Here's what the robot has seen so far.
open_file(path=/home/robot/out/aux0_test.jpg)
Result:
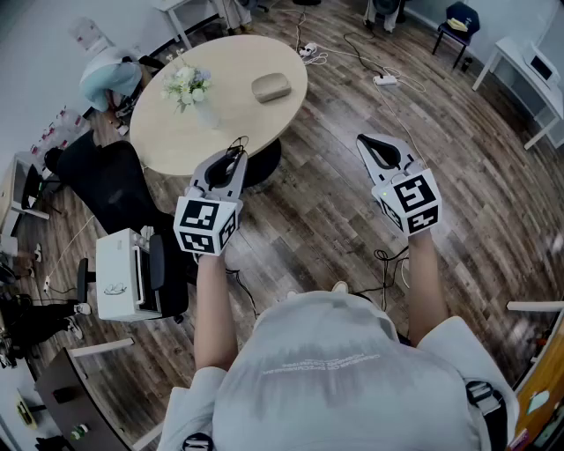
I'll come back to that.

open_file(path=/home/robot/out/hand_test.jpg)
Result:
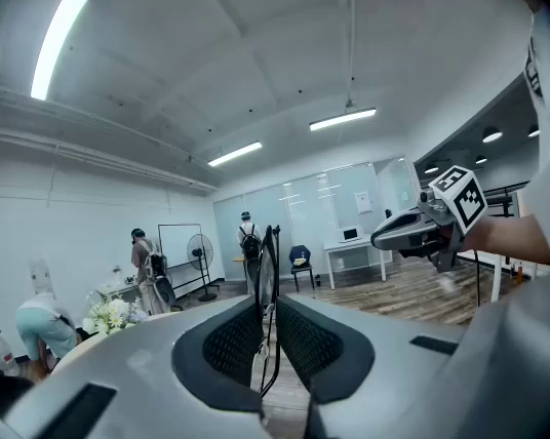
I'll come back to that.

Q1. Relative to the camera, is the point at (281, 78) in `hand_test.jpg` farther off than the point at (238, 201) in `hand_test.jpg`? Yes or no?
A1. no

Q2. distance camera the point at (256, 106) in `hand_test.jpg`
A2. 2.65 m, roughly.

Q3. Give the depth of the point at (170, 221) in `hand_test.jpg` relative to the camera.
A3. 3.06 m or so.

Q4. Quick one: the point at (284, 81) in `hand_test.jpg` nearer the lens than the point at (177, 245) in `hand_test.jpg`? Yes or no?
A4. yes

